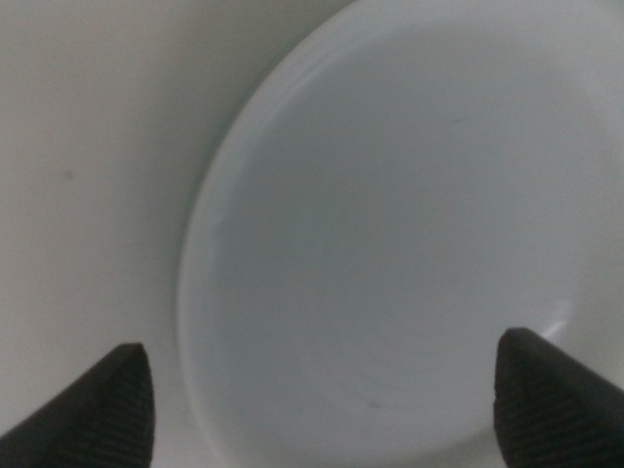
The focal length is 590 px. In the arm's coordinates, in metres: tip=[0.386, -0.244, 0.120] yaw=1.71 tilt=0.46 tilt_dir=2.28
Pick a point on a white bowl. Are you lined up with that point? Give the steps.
White bowl: at (415, 232)
Spot straight below the gripper: (231, 294)
Gap right in the image ≈ 0.069 m
Gap up in the image ≈ 0.015 m
Image right, in the arm's axes = (cos(yaw), sin(yaw)) = (cos(1.71), sin(1.71)) = (-0.139, 0.990)
Image up, in the arm's axes = (-sin(yaw), cos(yaw)) = (-0.990, -0.139)
Move = gap right × image right + gap up × image up = 0.069 × (-0.139, 0.990) + 0.015 × (-0.990, -0.139) = (-0.024, 0.066) m
Target = tip + move = (0.386, -0.244) + (-0.024, 0.066) = (0.362, -0.178) m
Distance to move = √((-0.024)² + 0.066²) = 0.070 m
Lined up (within 0.02 m)? 0.070 ≥ 0.02, so no
